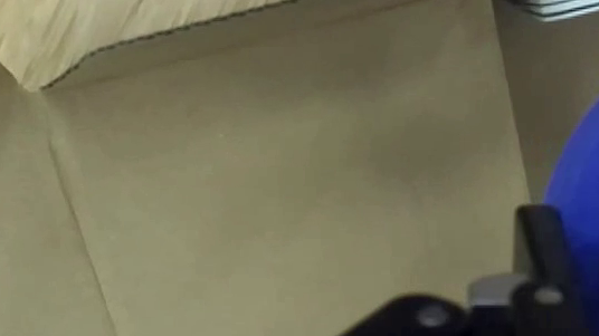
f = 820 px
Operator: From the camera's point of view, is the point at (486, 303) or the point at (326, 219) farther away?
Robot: The point at (326, 219)
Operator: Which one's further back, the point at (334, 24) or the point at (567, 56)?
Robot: The point at (567, 56)
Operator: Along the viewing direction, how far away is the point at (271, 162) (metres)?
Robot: About 0.264 meters
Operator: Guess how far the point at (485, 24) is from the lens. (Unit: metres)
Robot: About 0.271 meters
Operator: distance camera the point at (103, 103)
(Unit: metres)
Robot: About 0.249 meters
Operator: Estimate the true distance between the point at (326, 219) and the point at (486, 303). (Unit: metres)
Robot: About 0.140 meters
